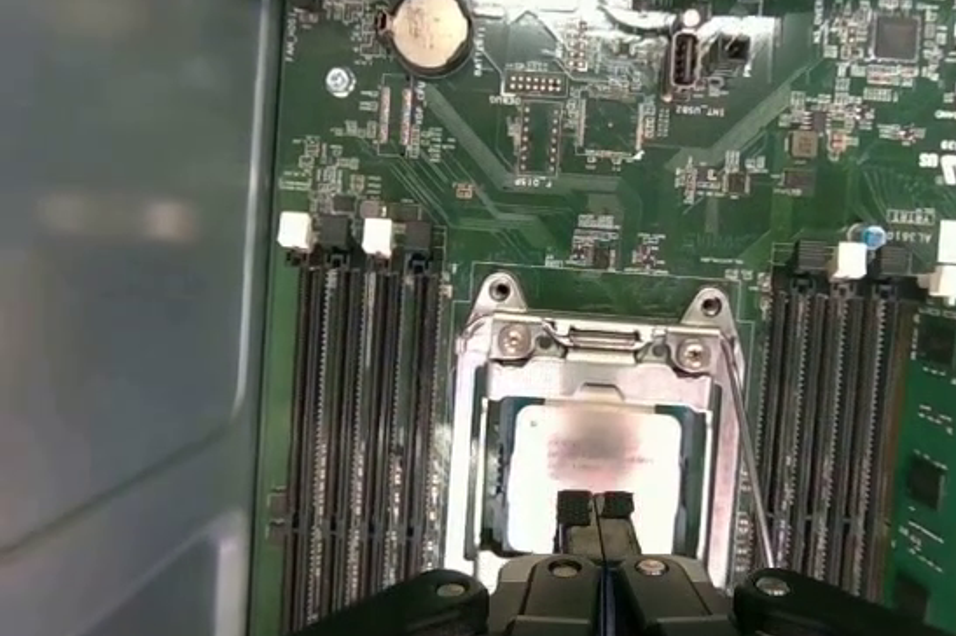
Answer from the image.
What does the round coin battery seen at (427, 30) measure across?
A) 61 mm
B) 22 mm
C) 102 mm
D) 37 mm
B)
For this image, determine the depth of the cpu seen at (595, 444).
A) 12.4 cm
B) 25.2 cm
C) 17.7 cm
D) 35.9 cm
C)
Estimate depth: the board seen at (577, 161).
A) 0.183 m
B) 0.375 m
A)
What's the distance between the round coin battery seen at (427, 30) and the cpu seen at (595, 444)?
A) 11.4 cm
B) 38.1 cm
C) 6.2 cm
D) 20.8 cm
A)
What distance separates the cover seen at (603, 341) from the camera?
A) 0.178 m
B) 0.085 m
A)
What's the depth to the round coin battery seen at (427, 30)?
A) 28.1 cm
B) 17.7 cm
B)
